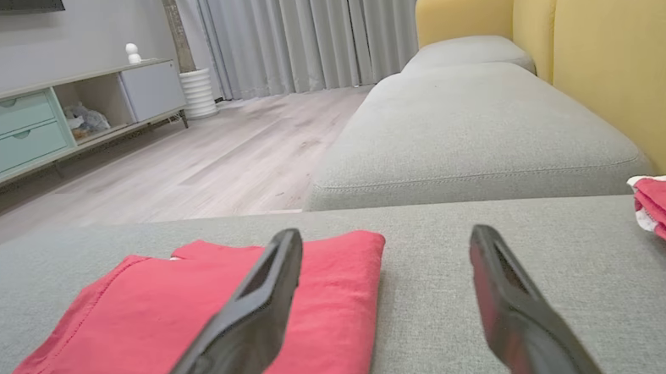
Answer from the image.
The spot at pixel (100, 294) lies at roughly 0.308 m from the camera.
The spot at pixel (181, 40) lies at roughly 3.390 m from the camera.
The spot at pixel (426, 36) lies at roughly 2.749 m from the camera.
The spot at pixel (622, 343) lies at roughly 0.215 m from the camera.
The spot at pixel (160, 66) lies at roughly 2.937 m from the camera.
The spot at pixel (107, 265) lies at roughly 0.440 m from the camera.
